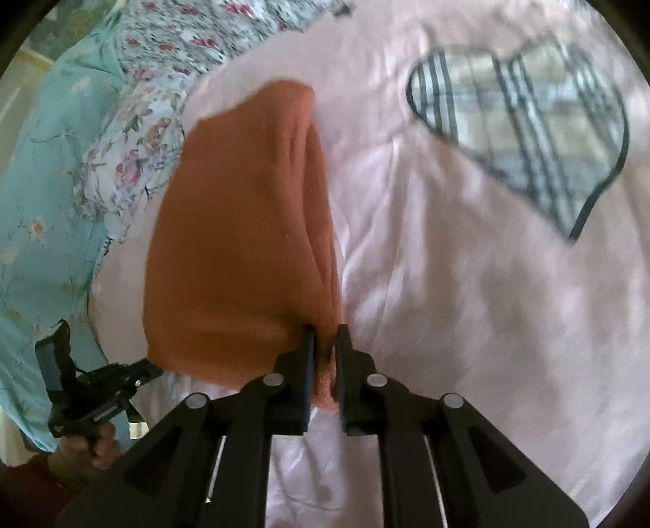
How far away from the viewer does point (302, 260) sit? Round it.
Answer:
13 cm
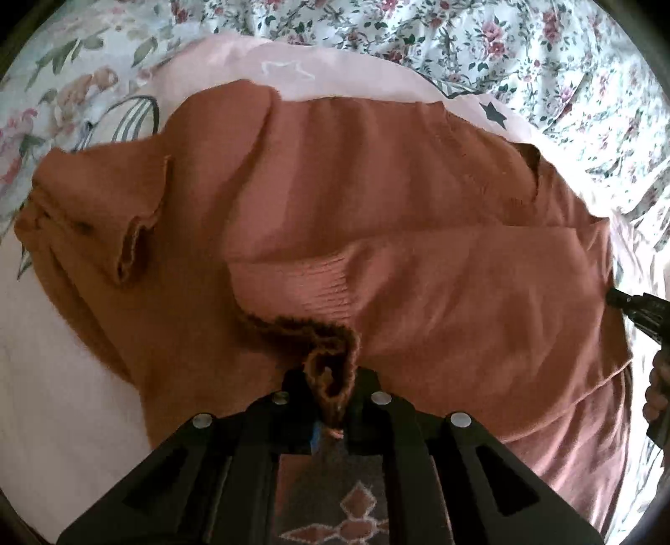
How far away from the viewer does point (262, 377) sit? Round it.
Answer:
11 cm
